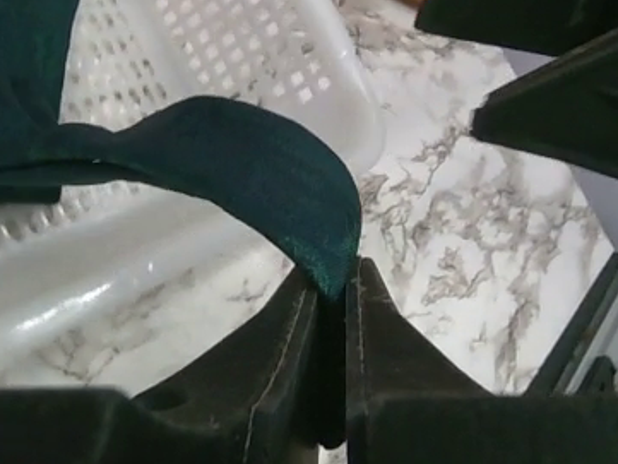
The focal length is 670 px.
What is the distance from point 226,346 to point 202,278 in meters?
0.29

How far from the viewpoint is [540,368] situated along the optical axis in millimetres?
566

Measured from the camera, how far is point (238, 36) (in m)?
0.39

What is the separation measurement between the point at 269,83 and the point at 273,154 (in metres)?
0.26

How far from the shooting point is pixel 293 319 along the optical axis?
4.15 inches

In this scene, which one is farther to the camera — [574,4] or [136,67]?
[136,67]

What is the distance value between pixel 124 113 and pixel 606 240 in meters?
0.57

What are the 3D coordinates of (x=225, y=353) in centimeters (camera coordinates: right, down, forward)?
(-1.1, 1.6, 9.4)

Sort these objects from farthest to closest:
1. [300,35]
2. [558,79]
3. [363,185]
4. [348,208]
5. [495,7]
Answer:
1. [363,185]
2. [300,35]
3. [495,7]
4. [558,79]
5. [348,208]

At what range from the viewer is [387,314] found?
0.348 ft

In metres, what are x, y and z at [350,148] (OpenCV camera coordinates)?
(0.022, -0.044, 0.345)

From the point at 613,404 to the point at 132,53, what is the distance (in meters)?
0.40

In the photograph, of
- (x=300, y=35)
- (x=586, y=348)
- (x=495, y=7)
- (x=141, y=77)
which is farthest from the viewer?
(x=586, y=348)

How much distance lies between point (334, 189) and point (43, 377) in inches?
9.19

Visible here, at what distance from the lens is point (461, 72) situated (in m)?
0.65

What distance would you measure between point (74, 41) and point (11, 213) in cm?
10.8

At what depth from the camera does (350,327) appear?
0.10m

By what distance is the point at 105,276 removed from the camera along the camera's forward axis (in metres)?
0.23

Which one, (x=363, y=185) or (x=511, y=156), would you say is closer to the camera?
(x=363, y=185)

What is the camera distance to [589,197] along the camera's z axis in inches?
30.92

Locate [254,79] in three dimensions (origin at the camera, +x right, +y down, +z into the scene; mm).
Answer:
(-31, -89, 388)

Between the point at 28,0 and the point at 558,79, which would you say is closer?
the point at 558,79

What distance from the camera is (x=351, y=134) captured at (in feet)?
1.15
